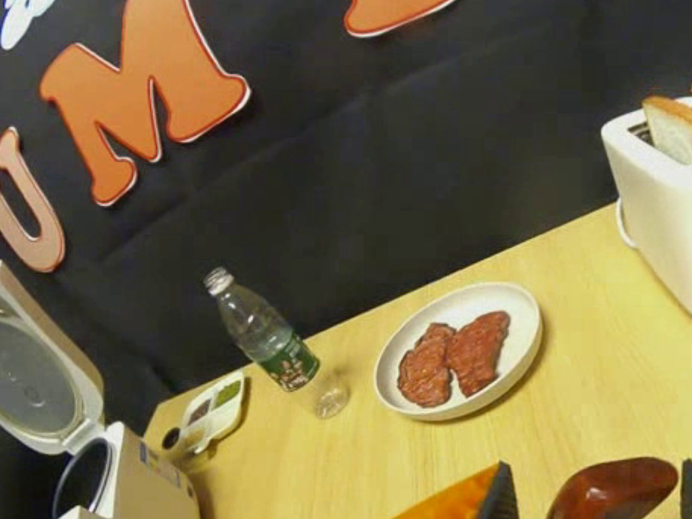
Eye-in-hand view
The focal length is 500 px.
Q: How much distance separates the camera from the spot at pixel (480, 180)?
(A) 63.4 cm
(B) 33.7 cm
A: (A)
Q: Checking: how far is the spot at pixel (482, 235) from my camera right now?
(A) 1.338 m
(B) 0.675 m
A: (B)
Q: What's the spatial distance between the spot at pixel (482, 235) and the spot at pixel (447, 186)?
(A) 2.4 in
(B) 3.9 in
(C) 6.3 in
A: (B)
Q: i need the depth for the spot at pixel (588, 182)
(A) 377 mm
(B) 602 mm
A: (B)
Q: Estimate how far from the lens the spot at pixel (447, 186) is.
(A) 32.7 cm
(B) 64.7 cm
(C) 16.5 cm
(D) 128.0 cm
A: (B)
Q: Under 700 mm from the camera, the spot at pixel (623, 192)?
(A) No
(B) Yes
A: (B)
